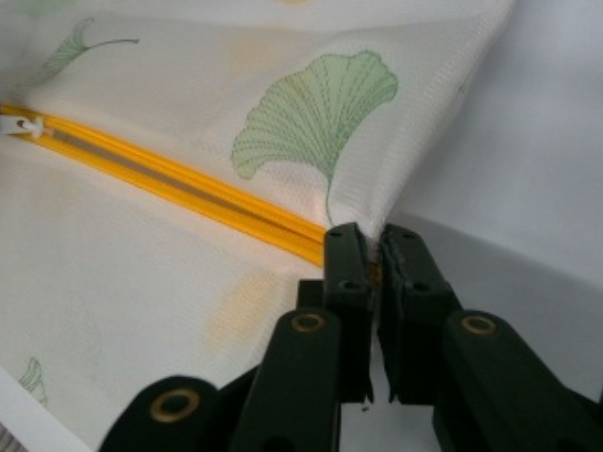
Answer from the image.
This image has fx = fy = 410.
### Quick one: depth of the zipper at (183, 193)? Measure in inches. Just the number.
5.6

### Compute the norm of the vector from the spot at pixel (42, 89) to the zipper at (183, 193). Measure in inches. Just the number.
4.7

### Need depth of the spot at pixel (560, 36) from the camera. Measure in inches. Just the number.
4.2

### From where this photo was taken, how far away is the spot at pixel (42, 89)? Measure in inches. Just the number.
8.1

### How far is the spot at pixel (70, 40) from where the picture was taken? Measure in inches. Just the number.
8.3

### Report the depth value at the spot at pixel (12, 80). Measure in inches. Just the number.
8.7

